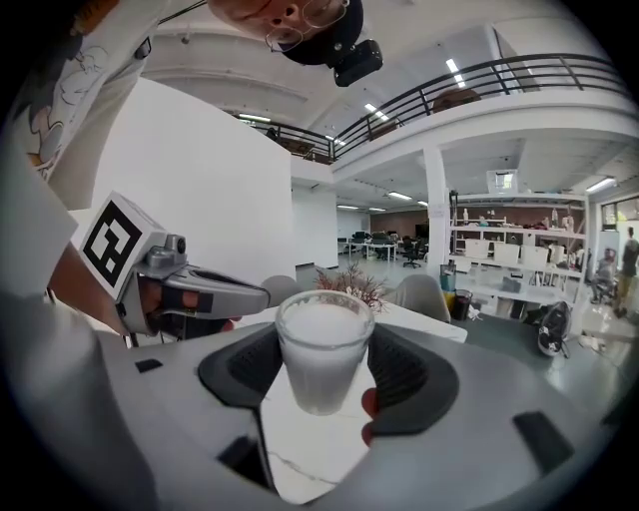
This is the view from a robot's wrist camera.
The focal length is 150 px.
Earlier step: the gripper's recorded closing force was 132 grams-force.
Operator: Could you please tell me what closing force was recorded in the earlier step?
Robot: The recorded closing force was 132 grams-force.
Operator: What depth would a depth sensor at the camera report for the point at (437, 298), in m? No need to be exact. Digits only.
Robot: 0.7
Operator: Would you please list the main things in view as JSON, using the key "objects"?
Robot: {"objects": ["clear cup with white liquid", "gripper jaws", "white table", "gripper-like device with square marker", "person with glasses", "reddish plant", "grey chairs", "white shelves", "black railing", "ceiling lights"]}
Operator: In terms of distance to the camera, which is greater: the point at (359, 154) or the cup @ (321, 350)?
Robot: point at (359, 154)
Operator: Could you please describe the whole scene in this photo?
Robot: A gripper's dark jaws are on either side of a clear cup of white liquid, above a white table. A person wearing glasses and headgear leans in from the top, and another gripper-like device with a black-and-white square marker is on the left. Behind them is a bright, open workspace with shelves, desks, chairs and an upper level with a black railing.
